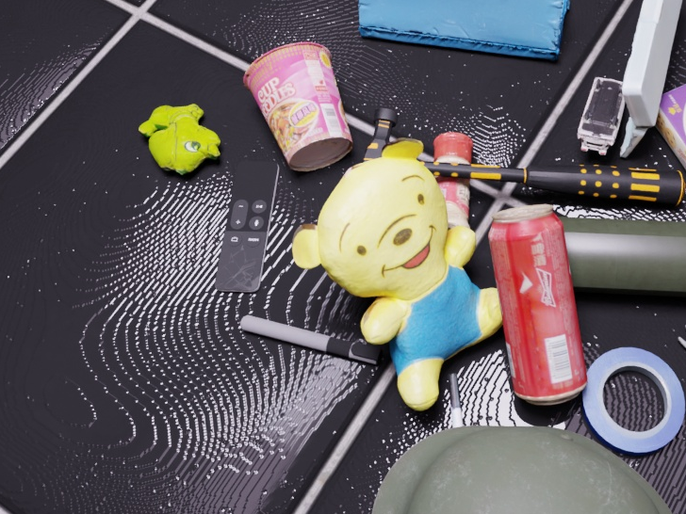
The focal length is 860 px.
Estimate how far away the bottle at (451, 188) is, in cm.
87.9
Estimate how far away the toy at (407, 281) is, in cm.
77.5
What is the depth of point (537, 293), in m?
0.732
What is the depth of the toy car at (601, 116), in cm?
90.4
